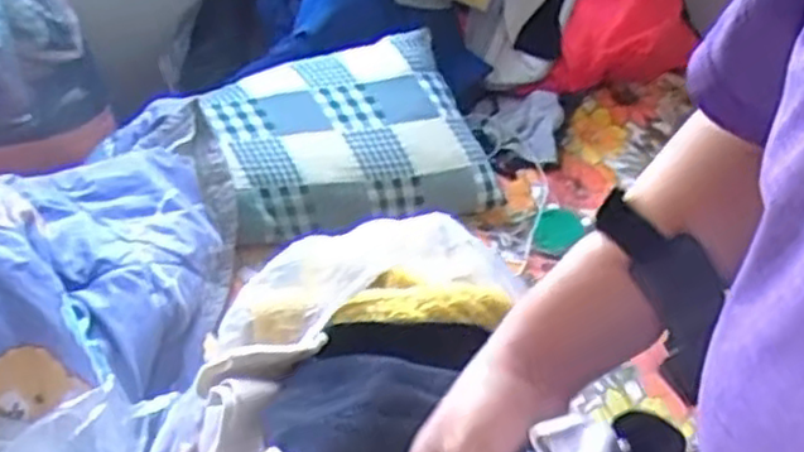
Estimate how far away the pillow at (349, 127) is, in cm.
124.6
